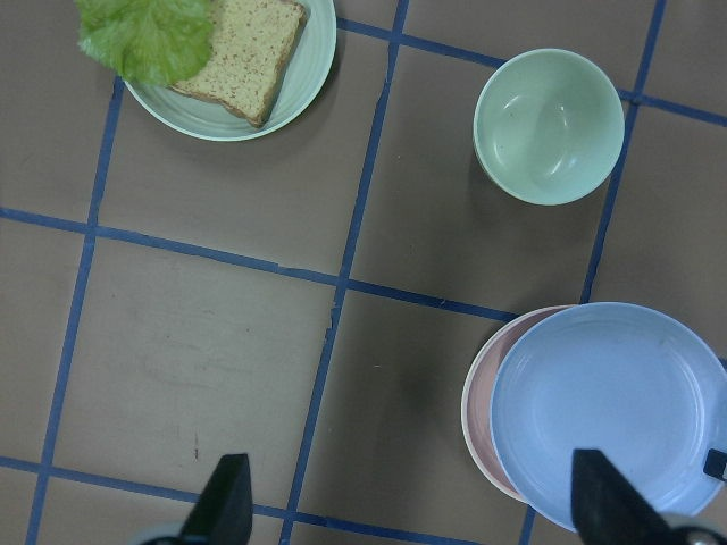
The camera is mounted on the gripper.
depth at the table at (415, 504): 21.0in
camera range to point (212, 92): 17.8in
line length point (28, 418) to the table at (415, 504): 15.2in
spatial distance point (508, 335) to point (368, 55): 11.8in
